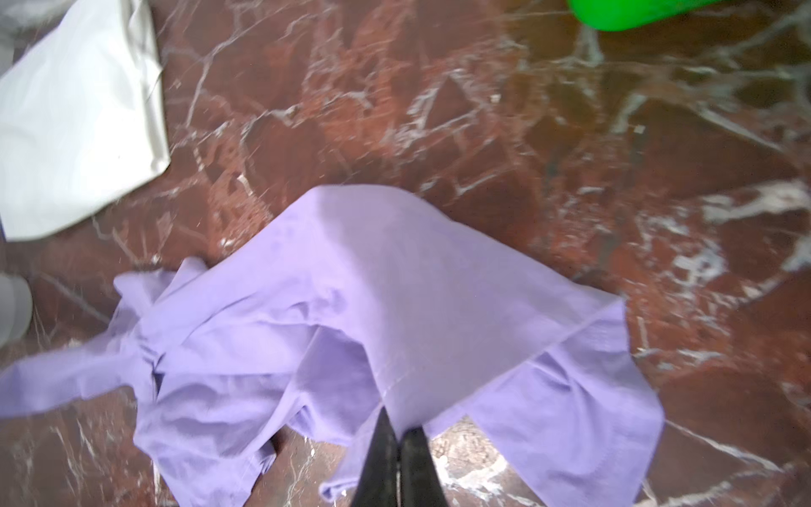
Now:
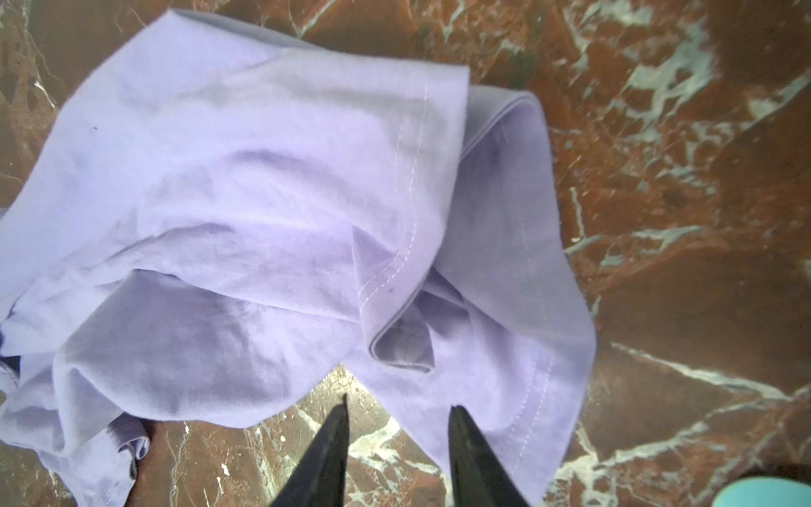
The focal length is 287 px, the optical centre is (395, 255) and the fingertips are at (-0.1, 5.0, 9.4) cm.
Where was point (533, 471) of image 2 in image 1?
[613, 504]
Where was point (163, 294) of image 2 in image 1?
[340, 346]
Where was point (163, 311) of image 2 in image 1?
[343, 358]
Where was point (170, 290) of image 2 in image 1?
[342, 342]
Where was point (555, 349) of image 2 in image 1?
[632, 420]
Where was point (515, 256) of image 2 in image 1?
[604, 356]
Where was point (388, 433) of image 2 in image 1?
[495, 470]
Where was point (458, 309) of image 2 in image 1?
[561, 384]
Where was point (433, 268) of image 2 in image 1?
[548, 356]
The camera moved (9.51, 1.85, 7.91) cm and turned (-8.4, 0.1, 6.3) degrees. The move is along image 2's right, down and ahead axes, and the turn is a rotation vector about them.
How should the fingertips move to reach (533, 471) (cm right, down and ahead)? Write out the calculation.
Same point in image 1: (613, 504)
Lens distortion: small
With the camera's turn undone = (613, 504) rotated by (8.4, -0.1, -6.3) degrees = (612, 416)
Shift in x = 612 - 533 = 79 px
Pixels from centre = 612 - 395 = 217 px
Depth = (focal length * move right - pixels from centre * move ahead) / shift = (287 * 9.51 - 217 * 7.91) / 79 = (2729.37 - 1716.47) / 79 = 1012.9 / 79 = 12.8 cm
Right of the camera: about 6.2 cm
Down from the camera: about 9.1 cm
From the fingertips = (right, down, depth) - fingertips = (6.2, 9.1, 12.8) - (-0.1, 5.0, 9.4) = (6.3, 4.1, 3.4) cm
Between the fingers? no
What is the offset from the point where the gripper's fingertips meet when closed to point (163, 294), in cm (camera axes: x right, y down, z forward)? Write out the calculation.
Same point in image 1: (340, 346)
Lens distortion: small
With the camera's turn undone = (340, 346) rotated by (8.4, -0.1, -6.3) degrees = (349, 307)
Shift in x = 349 - 163 = 186 px
Pixels from centre = 349 - 395 = -46 px
Depth = (focal length * move right - pixels from centre * move ahead) / shift = (287 * 9.51 - (-46) * 7.91) / 186 = (2729.37 - (-363.86)) / 186 = 3093.23 / 186 = 16.6 cm
Right of the camera: about -13.4 cm
Down from the camera: about 2.1 cm
From the fingertips = (right, down, depth) - fingertips = (-13.4, 2.1, 16.6) - (-0.1, 5.0, 9.4) = (-13.3, -2.9, 7.2) cm
Between the fingers? no
